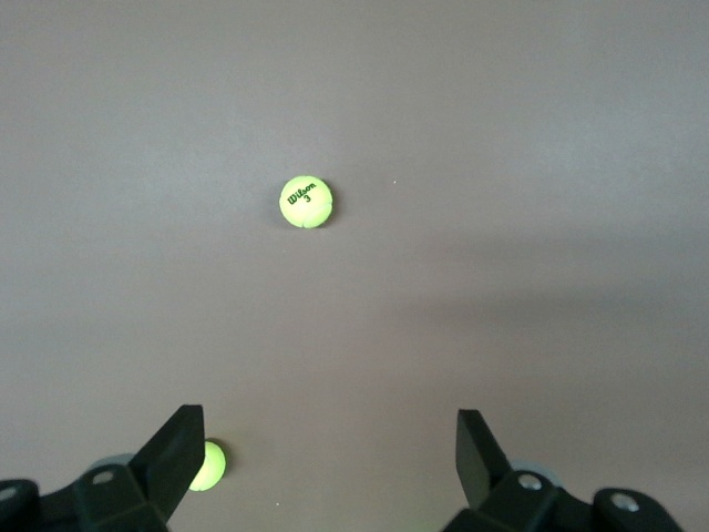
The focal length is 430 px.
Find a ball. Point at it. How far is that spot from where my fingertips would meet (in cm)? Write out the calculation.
Where the fingertips would meet: pixel (331, 433), depth ≈ 16.4 cm
Ball: pixel (306, 196), depth ≈ 54.4 cm
Ahead = object depth − fingertip depth = 54.4 − 16.4 = 38.0 cm
Right of the fingertips ≈ -5.5 cm
Down from the fingertips ≈ -15.6 cm
Straight-line distance = √(ahead² + right² + down²) = √(38.0² + (-5.5)² + (-15.6)²) = 41.4 cm
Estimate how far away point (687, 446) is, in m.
0.646
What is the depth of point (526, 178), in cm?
59.4
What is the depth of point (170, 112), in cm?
59.1
